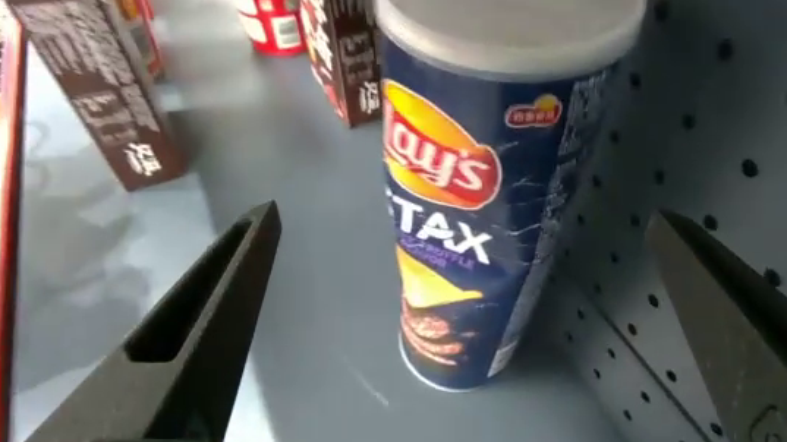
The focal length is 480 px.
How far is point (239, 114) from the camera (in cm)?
41.7
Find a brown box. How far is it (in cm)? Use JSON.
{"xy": [62, 2], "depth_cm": 25.3}
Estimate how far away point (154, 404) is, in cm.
6.9
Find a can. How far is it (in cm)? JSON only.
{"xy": [499, 63], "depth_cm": 11.7}
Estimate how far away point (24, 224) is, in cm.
34.2
